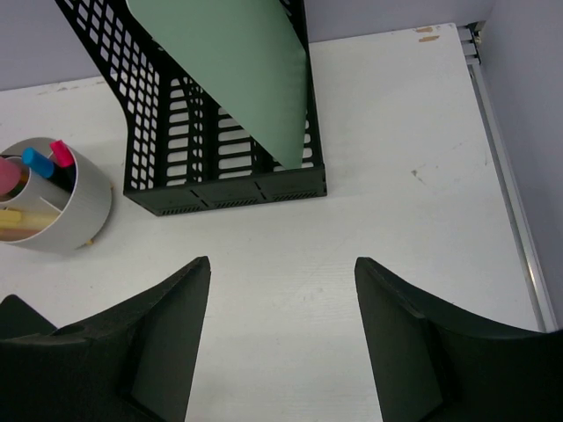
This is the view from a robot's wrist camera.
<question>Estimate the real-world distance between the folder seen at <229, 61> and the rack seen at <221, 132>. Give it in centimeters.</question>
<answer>About 20.8 centimeters, straight-line.</answer>
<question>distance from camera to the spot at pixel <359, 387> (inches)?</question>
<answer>Around 15.8 inches.</answer>
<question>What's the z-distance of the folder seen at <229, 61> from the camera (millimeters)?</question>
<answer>Depth: 331 millimeters.</answer>
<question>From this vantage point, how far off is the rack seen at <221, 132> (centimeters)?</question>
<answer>The rack seen at <221, 132> sits about 53.3 centimeters away.</answer>
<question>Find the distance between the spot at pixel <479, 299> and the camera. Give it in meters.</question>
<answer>About 0.412 meters.</answer>
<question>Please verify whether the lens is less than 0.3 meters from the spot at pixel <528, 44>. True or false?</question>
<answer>false</answer>
